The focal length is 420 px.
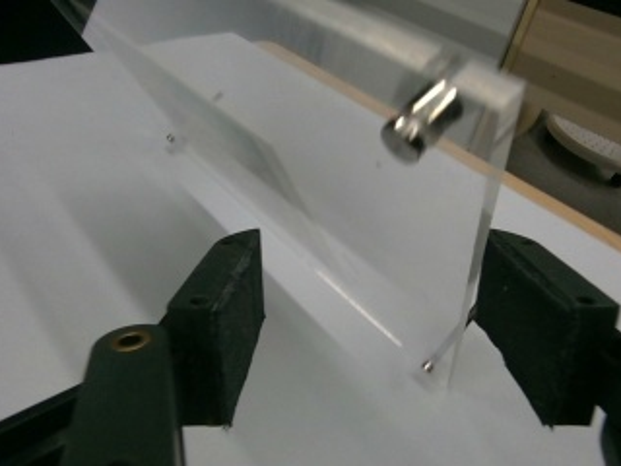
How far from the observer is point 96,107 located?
1.482 ft

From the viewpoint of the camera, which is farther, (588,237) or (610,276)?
(588,237)

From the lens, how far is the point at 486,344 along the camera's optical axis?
0.912 ft

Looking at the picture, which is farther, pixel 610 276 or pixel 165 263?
pixel 610 276

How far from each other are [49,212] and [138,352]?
0.319 meters

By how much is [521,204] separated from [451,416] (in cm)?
24.2

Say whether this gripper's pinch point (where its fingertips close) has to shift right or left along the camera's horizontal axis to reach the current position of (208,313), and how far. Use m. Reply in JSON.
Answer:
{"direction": "left", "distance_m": 0.033}

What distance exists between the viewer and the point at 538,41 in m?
1.222

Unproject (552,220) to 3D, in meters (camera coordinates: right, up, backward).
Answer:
(0.230, 0.012, -0.386)

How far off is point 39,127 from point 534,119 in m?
1.916

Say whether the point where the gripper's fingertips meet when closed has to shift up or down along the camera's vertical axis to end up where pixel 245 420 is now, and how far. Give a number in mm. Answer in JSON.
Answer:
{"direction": "down", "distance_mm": 95}

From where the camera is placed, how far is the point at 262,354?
10.21 inches

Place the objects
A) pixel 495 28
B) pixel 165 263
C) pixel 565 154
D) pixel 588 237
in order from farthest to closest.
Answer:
pixel 565 154 > pixel 495 28 > pixel 588 237 > pixel 165 263

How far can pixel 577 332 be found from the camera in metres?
0.068

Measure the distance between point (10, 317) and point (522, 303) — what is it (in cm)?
29.0

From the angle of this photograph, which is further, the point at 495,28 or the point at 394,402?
the point at 495,28

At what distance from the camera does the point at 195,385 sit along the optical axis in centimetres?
7.5

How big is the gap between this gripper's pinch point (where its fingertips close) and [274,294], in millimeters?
190

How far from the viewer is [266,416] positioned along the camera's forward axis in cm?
23.2

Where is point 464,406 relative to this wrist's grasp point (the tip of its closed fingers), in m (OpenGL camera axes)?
(0.076, -0.097, -0.133)

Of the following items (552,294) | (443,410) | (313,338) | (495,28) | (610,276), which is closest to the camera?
(552,294)

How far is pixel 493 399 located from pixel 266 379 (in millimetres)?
138

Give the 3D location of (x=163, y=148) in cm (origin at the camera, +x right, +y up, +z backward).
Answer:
(-13.8, 8.0, -41.0)

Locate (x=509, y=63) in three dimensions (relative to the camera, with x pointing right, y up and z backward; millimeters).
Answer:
(641, 547, -1312)

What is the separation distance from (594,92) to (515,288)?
140.4 cm

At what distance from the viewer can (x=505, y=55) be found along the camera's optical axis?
50.88 inches

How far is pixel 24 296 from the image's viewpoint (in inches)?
10.87
